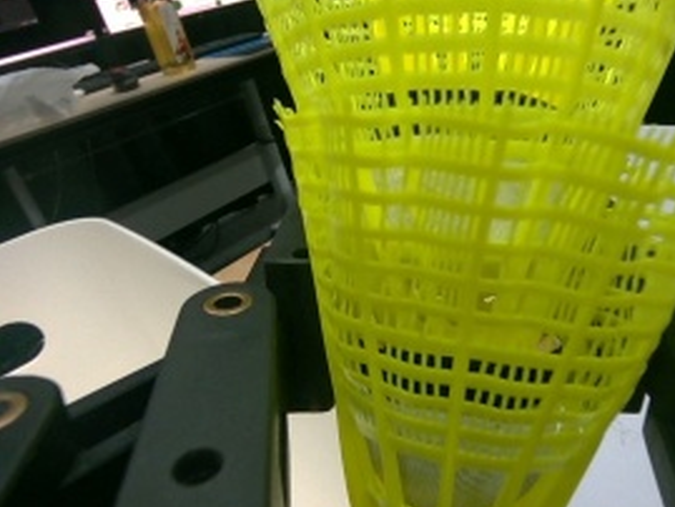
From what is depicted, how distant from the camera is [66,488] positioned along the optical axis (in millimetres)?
66

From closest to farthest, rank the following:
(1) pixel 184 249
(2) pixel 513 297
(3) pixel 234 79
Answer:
1. (2) pixel 513 297
2. (3) pixel 234 79
3. (1) pixel 184 249

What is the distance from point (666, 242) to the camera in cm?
5.7

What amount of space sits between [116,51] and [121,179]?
1.254 feet

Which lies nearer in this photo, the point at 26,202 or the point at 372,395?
the point at 372,395

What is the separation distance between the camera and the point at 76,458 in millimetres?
70

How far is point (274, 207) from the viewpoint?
2.395 meters

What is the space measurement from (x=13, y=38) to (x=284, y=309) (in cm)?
169.8

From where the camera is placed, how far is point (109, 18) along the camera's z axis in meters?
1.565

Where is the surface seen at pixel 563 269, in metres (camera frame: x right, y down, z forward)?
(0.026, 0.002, 0.060)

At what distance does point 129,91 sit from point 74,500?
53.58 inches

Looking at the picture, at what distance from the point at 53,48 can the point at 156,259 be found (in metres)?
1.557

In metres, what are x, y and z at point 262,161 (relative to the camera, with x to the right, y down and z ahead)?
(-0.261, -0.328, 1.985)

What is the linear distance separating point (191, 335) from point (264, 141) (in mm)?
1906

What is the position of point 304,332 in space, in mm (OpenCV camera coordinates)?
(-5, 12, 87)

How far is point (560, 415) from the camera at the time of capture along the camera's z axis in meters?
0.068

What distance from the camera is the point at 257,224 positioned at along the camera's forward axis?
228.0 centimetres

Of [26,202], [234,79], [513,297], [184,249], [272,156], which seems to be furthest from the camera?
[184,249]

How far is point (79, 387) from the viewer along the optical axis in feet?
1.032

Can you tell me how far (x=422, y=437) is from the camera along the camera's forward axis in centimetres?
7.3

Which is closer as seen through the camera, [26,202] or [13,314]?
[13,314]

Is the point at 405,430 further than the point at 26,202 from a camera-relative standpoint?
No

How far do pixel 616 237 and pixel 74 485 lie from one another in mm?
67
